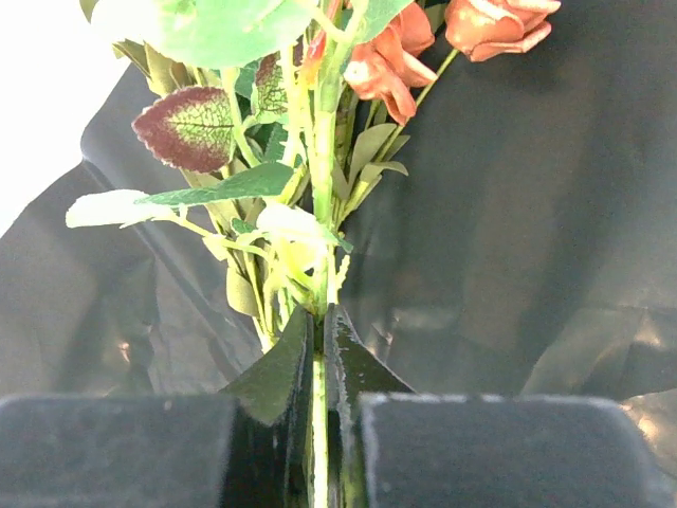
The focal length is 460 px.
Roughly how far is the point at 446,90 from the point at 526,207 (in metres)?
0.063

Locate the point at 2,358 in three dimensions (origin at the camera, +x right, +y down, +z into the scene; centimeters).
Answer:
(-23.9, 7.4, 31.3)

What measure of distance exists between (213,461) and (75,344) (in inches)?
13.67

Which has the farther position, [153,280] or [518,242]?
[153,280]

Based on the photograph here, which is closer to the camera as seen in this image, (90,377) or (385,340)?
(385,340)

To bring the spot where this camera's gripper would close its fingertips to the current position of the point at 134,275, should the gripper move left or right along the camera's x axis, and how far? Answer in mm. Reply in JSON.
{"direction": "left", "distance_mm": 130}

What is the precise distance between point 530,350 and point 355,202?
10.1 centimetres

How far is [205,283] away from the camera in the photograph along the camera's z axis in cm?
27.1

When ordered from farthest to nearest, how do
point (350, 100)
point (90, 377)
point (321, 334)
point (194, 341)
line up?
point (90, 377) → point (194, 341) → point (350, 100) → point (321, 334)

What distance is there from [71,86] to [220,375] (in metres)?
0.239

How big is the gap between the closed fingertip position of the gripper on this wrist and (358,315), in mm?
82

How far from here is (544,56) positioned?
18.9 cm

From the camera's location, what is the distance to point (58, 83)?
0.334m

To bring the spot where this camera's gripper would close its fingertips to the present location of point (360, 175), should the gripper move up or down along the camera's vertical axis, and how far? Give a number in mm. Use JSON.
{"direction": "up", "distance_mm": 58}

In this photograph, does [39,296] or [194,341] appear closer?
[194,341]

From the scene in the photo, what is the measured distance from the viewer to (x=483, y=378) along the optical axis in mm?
200

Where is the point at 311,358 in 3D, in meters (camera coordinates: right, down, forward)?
(-0.006, 0.022, 0.097)

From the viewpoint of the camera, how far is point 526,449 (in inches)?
1.23

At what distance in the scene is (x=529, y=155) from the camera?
0.192 metres

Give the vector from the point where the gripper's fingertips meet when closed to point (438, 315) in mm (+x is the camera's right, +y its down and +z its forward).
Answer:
(51, 8, 61)

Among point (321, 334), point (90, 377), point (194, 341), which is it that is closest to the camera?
point (321, 334)

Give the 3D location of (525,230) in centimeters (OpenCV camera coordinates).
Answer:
(7.8, -1.0, 19.3)

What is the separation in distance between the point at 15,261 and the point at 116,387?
0.401ft

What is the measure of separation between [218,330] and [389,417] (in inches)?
9.85

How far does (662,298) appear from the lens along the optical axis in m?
0.171

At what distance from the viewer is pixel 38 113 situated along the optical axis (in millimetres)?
346

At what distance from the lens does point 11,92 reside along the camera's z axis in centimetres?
36.3
